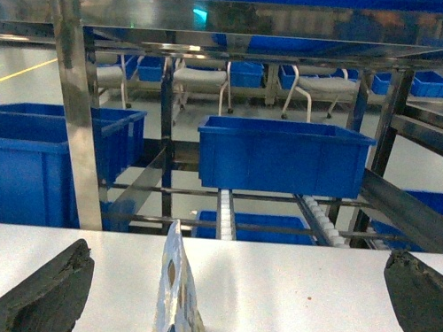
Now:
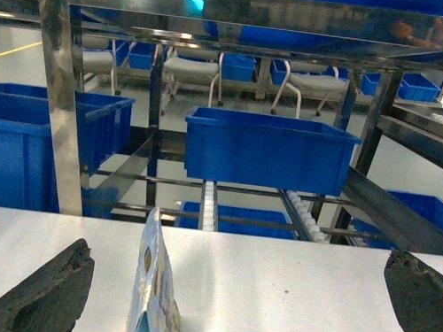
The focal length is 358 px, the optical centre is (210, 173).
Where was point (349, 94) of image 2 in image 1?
[360, 95]
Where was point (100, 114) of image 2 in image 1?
[115, 128]
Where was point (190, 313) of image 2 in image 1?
[214, 324]
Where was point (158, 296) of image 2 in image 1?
[183, 308]
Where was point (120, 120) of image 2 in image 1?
[134, 133]
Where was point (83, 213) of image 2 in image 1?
[103, 228]
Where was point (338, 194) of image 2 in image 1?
[355, 196]
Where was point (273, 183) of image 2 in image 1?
[288, 189]
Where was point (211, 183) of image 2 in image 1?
[226, 192]
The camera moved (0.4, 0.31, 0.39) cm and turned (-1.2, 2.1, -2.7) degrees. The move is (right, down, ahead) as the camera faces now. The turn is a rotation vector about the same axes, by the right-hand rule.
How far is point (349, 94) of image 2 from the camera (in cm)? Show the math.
In image 1: (360, 95)
Lens distortion: small
Without the rotation = (360, 95) rotated by (1.2, -2.1, 2.7) degrees = (349, 95)
Shift in y = 95 - 94 = 1 px, too small to triangulate
Depth ~ 118.3 cm
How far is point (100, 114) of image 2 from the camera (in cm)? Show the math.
In image 1: (115, 128)
Lens distortion: small
Without the rotation = (115, 128) rotated by (1.2, -2.1, 2.7) degrees = (103, 115)
Shift in x = 103 - 100 = 3 px, too small to triangulate
Depth ~ 85.2 cm
